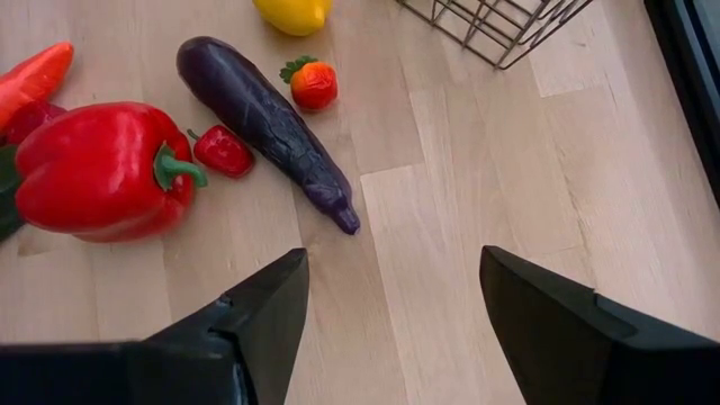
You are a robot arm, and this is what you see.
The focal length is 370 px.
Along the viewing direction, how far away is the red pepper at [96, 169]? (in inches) Roughly 7 in from the viewpoint.
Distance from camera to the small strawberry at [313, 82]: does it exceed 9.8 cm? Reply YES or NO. YES
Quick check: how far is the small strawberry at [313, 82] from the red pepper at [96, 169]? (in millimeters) I'd say 134 mm.
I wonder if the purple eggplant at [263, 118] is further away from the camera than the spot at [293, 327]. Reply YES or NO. YES
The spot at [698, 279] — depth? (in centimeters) About 25 cm.
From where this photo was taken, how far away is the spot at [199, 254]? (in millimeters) I'd estimate 248 mm.
